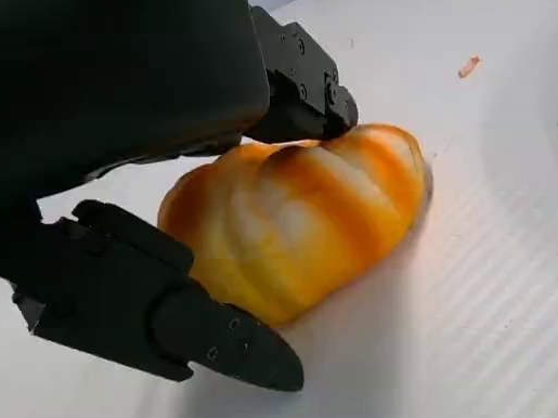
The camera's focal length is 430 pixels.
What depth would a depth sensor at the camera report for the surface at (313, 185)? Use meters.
About 0.132 meters
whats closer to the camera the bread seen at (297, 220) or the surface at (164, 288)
The surface at (164, 288)
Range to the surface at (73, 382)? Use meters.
About 0.188 meters
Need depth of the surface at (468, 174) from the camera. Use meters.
About 0.151 meters
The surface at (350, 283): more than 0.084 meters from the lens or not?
Yes
